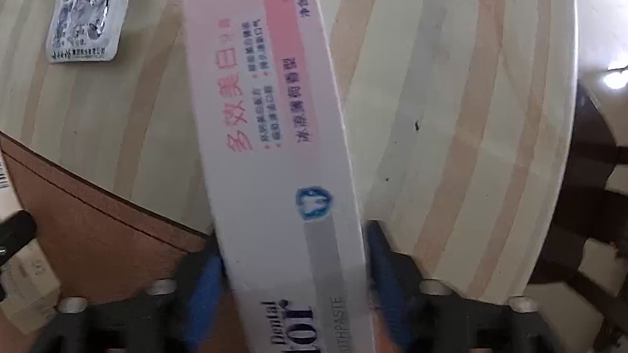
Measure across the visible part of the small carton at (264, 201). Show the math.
Actual size: about 4.4 cm
Edge pixels: (212, 210), (353, 186)
Size in the image = sqrt((353 - 212)^2 + (210 - 186)^2) = 143 px
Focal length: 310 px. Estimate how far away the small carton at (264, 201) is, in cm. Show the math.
Distance from the camera = focal length * actual size / size in the image = 310 * 4.4 / 143 = 9.5 cm
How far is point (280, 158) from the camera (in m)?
0.092
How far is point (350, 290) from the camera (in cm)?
9.3
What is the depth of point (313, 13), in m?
0.089
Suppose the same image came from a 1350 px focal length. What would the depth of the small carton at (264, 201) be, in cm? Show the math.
Distance from the camera = focal length * actual size / size in the image = 1350 * 4.4 / 143 = 41.5 cm
